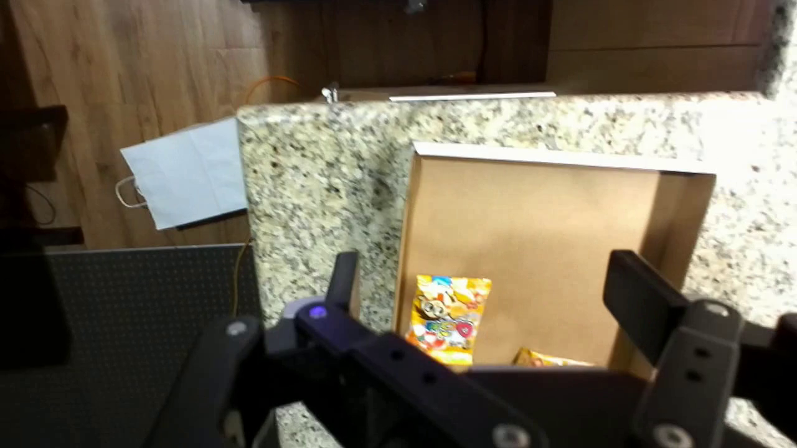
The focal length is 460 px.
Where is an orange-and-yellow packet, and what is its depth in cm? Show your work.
Location: (449, 300)
Endpoints: (412, 311), (478, 323)
Size in the image = √((478 - 412)² + (323 - 311)²) = 67 px
True size ≈ 8.1 cm
Depth = focal length × true size / size in the image = 460 × 8.1 / 67 = 55.6 cm
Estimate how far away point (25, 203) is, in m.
1.34
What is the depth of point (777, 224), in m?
0.55
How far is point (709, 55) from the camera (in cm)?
61.1
